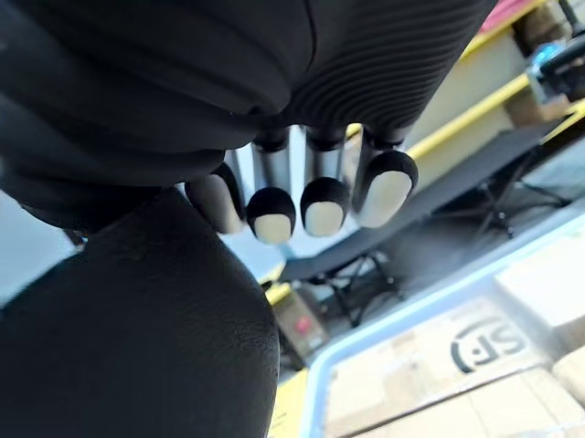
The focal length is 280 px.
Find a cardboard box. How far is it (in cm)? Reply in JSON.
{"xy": [470, 346], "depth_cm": 33.3}
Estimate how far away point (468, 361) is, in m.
0.316
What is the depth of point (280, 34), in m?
0.049
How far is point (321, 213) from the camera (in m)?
0.112
